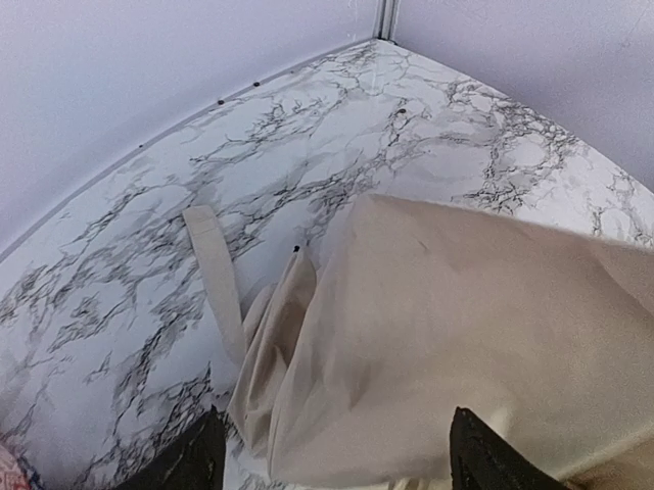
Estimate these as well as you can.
Query: For my lab report, what is the width of the cream strap near column 213, row 277?
Result: Best guess: 1.1 in.
Query: Guess how far the cream strap near column 213, row 277 is from the lens.
Result: It's roughly 11.2 in from the lens.
